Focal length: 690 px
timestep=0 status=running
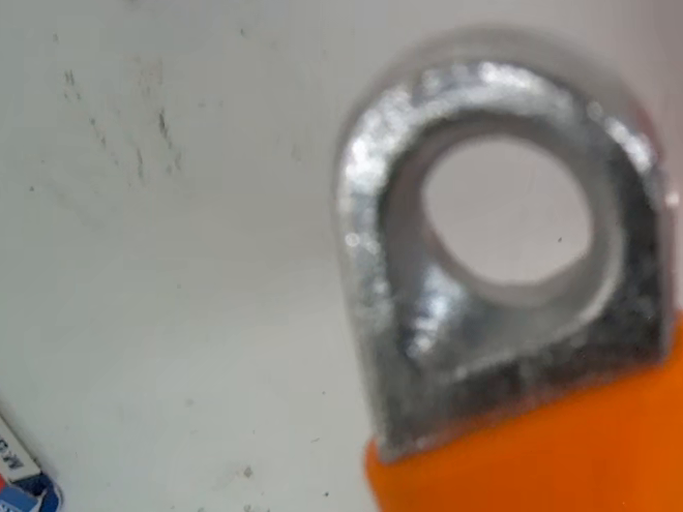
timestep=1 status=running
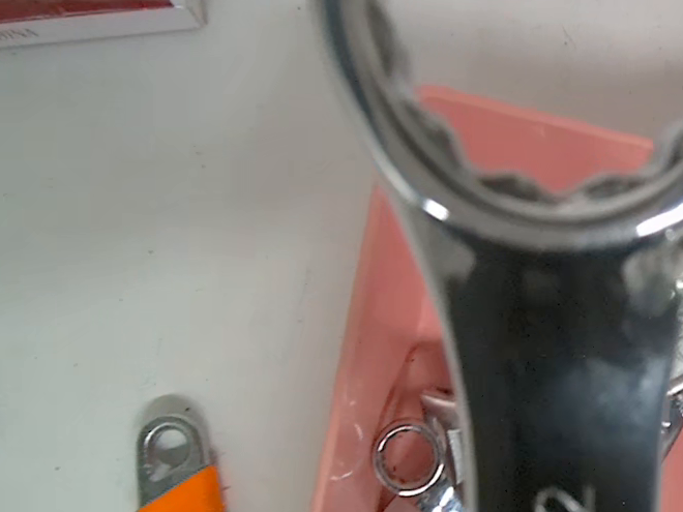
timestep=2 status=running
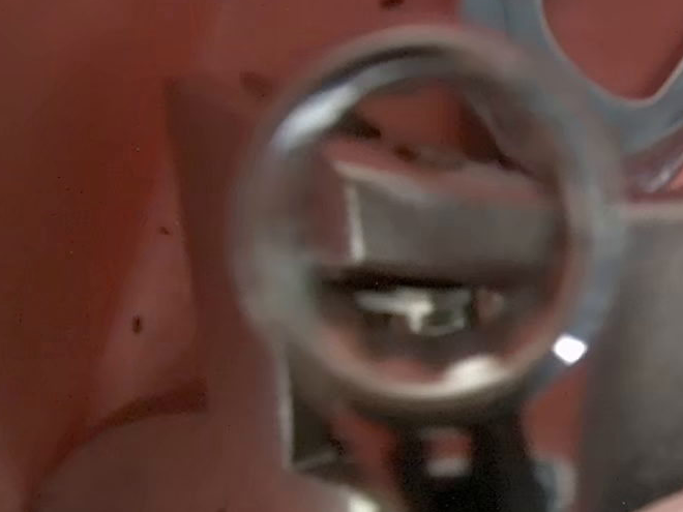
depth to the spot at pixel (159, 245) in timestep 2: 9.9 cm.
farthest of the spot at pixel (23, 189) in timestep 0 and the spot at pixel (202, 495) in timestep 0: The spot at pixel (23, 189) in timestep 0.
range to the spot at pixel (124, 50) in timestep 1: 31.2 cm.
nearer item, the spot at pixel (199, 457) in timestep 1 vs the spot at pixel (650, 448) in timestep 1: The spot at pixel (650, 448) in timestep 1.
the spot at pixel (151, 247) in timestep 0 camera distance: 34.4 cm.
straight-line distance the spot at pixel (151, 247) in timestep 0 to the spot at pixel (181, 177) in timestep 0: 3.1 cm.
